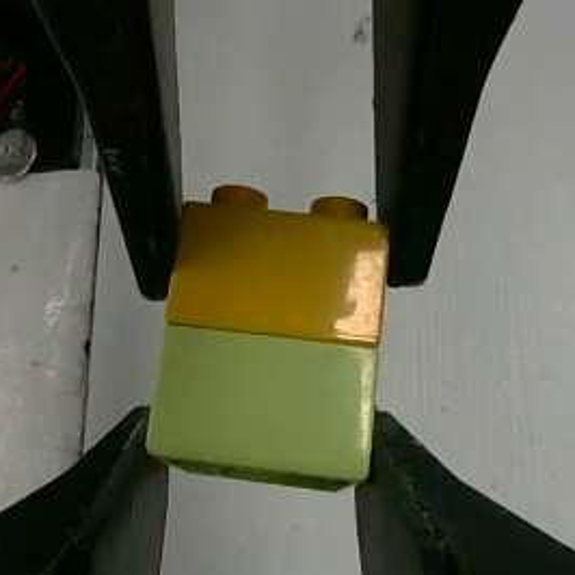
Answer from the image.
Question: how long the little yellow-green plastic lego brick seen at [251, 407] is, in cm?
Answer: 3.0

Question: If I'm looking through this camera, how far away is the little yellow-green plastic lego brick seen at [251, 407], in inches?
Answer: 4.7

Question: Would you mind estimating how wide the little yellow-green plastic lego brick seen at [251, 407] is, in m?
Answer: 0.020

